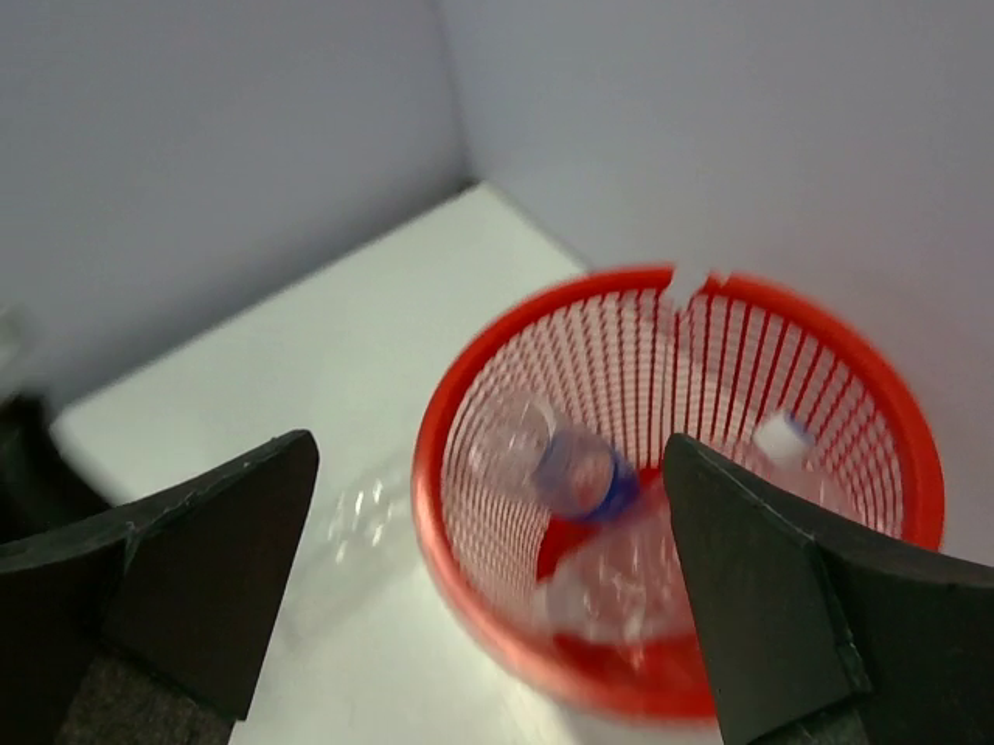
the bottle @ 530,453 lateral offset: 2 centimeters to the right
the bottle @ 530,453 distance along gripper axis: 13 centimeters
